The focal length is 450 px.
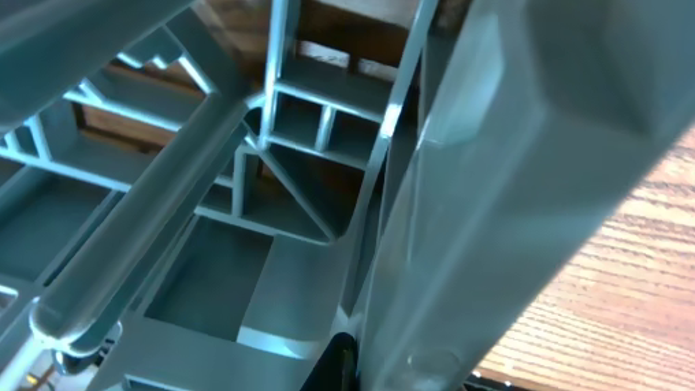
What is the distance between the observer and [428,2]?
0.397 ft

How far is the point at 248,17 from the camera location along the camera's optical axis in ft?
0.46

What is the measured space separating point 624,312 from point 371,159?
152 millimetres

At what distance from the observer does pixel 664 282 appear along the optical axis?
0.598 feet

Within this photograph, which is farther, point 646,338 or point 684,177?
point 646,338

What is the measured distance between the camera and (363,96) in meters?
0.14

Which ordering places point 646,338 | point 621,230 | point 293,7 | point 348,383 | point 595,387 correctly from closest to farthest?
1. point 348,383
2. point 293,7
3. point 621,230
4. point 646,338
5. point 595,387

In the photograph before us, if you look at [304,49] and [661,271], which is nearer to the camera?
[304,49]

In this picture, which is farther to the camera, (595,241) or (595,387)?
(595,387)

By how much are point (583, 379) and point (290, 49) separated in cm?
24.6

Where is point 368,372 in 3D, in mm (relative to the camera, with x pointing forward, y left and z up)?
(68, -3, -27)

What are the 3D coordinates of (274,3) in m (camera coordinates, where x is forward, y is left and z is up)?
(0.127, 0.020, 0.054)

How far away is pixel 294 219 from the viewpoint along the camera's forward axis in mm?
171

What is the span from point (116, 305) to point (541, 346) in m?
0.21

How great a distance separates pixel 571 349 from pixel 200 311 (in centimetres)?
19.1

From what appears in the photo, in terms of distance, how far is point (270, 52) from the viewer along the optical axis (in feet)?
0.44

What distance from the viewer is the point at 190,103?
15.5cm

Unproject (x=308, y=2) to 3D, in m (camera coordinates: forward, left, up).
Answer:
(0.133, 0.011, 0.057)

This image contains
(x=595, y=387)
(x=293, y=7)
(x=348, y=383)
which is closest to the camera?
(x=348, y=383)

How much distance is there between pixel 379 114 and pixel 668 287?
0.507ft

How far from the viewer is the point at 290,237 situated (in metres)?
0.17

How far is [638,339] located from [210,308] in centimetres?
20.7

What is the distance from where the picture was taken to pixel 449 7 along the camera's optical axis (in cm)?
12.4
